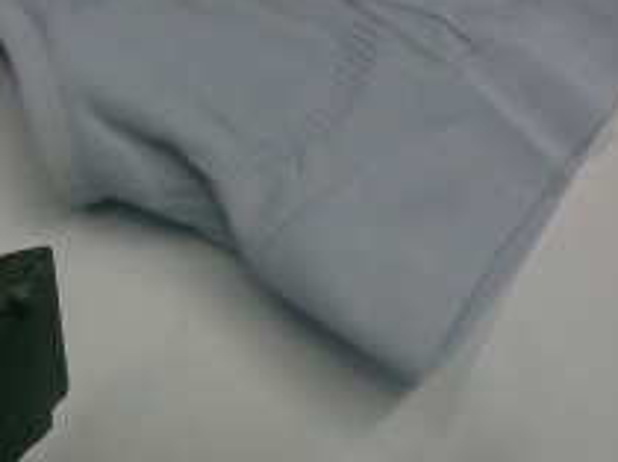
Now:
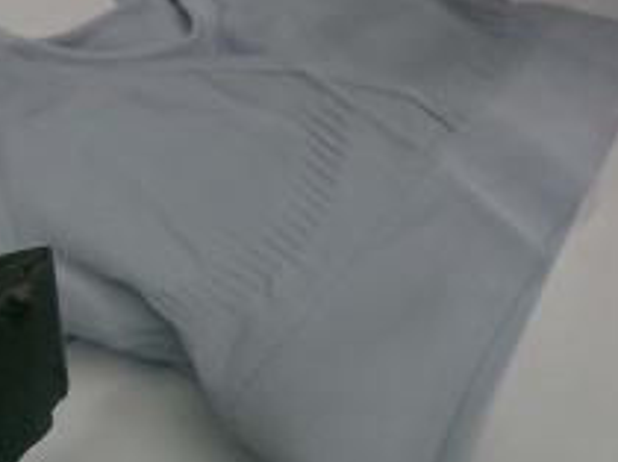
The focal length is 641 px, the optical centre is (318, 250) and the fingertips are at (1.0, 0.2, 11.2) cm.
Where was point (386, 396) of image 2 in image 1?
[408, 262]
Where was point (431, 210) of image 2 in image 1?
[455, 115]
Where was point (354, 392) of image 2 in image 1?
[378, 253]
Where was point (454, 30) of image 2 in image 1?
out of view
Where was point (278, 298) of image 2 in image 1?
[308, 169]
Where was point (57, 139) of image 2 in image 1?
[104, 26]
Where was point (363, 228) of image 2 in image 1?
[391, 123]
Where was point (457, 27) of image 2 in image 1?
out of view
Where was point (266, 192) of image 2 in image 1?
[299, 85]
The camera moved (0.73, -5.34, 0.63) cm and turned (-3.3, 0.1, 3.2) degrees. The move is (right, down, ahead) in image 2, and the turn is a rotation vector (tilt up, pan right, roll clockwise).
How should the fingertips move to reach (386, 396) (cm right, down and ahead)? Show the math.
Match in image 1: (408, 262)
Lens distortion: small
With the camera's turn undone = (408, 262) rotated by (3.3, -0.1, -3.2) degrees = (406, 220)
Disparity in y = 220 - 396 = -176 px
Pixels from centre = 220 - 250 = -30 px
Depth = (focal length * move down - pixels from centre * move ahead) / disparity = (641 * (-5.34) - (-30) * 0.63) / (-176) = (-3422.94 - (-18.9)) / (-176) = -3404.04 / (-176) = 19.3 cm
Right of the camera = (x - centre x) * depth / focal length = (386 - 318) * 19.3 / 641 = 2.0 cm
Down from the camera = (y - centre y) * depth / focal length = (396 - 250) * 19.3 / 641 = 4.4 cm
Offset = (right, down, depth) - fingertips = (2.0, 4.4, 19.3) - (1.0, 0.2, 11.2) = (1.0, 4.2, 8.1) cm
Between the fingers? no
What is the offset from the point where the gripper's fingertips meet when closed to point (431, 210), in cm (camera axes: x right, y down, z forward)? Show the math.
Match in image 1: (455, 115)
Lens distortion: small
With the camera's turn undone = (455, 115) rotated by (3.3, -0.1, -3.2) degrees = (447, 68)
Disparity in y = 68 - 210 = -142 px
Pixels from centre = 68 - 250 = -182 px
Depth = (focal length * move down - pixels from centre * move ahead) / disparity = (641 * (-5.34) - (-182) * 0.63) / (-142) = (-3422.94 - (-114.66)) / (-142) = -3308.28 / (-142) = 23.3 cm
Right of the camera = (x - centre x) * depth / focal length = (431 - 318) * 23.3 / 641 = 4.1 cm
Down from the camera = (y - centre y) * depth / focal length = (210 - 250) * 23.3 / 641 = -1.5 cm
Offset = (right, down, depth) - fingertips = (4.1, -1.5, 23.3) - (1.0, 0.2, 11.2) = (3.1, -1.7, 12.1) cm
Between the fingers? no
